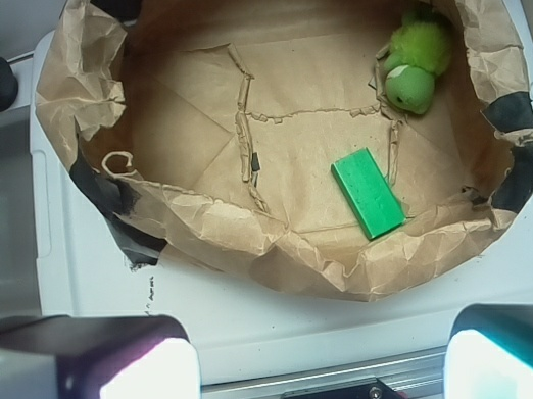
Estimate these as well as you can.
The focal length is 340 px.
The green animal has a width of 4.0 cm.
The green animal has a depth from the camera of 22.3 cm.
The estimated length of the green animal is 6.5 cm.
